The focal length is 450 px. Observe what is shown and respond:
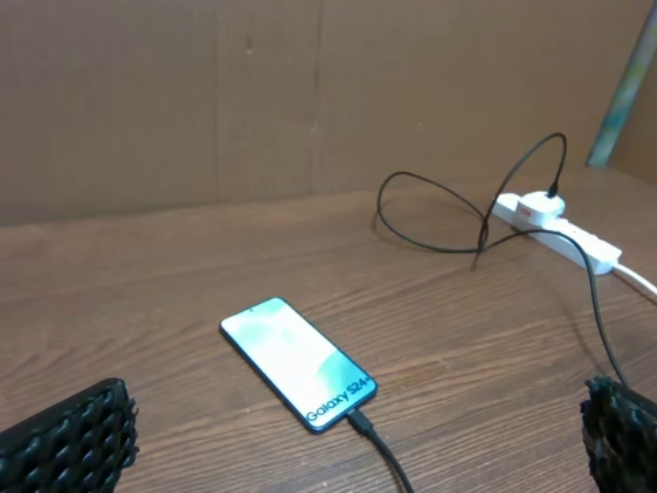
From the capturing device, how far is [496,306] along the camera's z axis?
51.7cm

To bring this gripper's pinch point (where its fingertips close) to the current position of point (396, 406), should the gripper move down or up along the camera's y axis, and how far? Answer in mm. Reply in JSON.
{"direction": "down", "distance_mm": 105}

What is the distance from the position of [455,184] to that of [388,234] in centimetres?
25.7

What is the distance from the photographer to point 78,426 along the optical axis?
0.264ft

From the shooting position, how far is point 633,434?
2.88 inches

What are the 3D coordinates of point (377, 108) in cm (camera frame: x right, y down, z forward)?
(7.8, -21.9, 70.7)

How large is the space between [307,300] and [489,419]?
22.1cm

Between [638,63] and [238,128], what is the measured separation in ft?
2.732

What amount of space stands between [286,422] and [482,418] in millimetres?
168

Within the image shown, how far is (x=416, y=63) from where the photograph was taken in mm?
693

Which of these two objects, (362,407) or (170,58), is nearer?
(362,407)

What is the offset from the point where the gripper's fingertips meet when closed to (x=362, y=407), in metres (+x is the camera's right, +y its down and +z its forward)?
(0.026, 0.104, 0.286)

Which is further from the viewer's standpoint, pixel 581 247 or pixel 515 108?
pixel 515 108

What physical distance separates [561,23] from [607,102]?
24.2cm

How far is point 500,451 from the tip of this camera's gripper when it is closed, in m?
0.319

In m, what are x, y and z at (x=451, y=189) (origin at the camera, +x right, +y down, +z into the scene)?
(0.223, -0.103, 0.801)

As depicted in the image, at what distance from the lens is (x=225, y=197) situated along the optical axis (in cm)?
68.7

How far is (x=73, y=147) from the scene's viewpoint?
22.65 inches

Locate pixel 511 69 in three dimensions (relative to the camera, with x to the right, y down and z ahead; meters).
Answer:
(0.322, -0.312, 0.768)

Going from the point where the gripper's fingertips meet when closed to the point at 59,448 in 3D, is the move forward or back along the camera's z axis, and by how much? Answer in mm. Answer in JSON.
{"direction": "back", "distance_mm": 19}

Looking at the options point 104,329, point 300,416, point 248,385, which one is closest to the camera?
point 300,416

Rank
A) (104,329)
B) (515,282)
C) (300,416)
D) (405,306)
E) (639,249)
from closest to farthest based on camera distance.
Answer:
1. (300,416)
2. (104,329)
3. (405,306)
4. (515,282)
5. (639,249)

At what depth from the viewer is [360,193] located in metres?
0.751

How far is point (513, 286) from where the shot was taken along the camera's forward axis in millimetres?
553

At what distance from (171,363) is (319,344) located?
13.5 centimetres

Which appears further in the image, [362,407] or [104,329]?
[104,329]

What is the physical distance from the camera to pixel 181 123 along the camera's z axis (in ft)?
1.996
